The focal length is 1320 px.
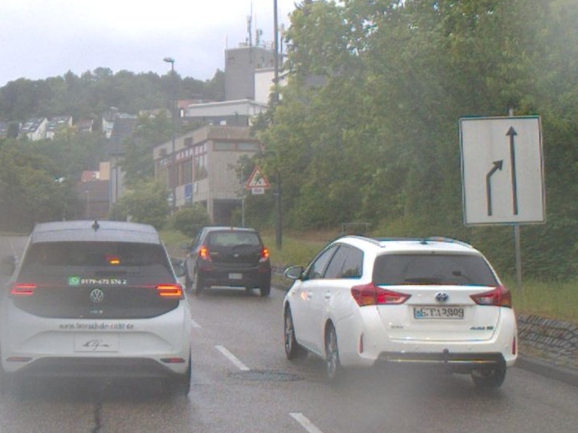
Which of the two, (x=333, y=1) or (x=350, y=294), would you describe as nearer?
(x=350, y=294)

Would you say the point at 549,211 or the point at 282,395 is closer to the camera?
the point at 282,395

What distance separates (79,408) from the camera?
1098cm

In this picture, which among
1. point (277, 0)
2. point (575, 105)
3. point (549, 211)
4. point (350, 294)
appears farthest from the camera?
point (277, 0)

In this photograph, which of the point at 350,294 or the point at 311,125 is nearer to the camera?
the point at 350,294

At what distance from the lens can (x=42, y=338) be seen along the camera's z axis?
11004 mm

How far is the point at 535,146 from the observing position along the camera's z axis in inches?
822

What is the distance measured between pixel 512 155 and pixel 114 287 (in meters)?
10.9

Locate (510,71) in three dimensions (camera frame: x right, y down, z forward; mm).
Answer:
(4018, -2538, 24763)

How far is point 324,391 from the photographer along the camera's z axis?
41.2ft

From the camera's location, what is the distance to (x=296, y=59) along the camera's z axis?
125 ft

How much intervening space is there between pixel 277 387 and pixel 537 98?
481 inches

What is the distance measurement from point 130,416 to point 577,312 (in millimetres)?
7961

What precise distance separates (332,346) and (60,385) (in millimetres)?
3477

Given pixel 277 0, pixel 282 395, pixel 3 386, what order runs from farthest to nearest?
pixel 277 0 → pixel 282 395 → pixel 3 386

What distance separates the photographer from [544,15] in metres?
24.5

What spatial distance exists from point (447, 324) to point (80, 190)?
12.0 feet

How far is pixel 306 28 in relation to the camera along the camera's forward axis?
37.3 meters

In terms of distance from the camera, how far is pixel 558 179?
22.4m

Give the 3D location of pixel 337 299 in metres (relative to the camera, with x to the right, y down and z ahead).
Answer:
(0.48, 0.80, 13.50)

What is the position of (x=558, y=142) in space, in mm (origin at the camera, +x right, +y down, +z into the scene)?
(4366, -1156, 22217)

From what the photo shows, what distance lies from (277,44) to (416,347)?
3194cm

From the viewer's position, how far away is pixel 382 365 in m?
12.3
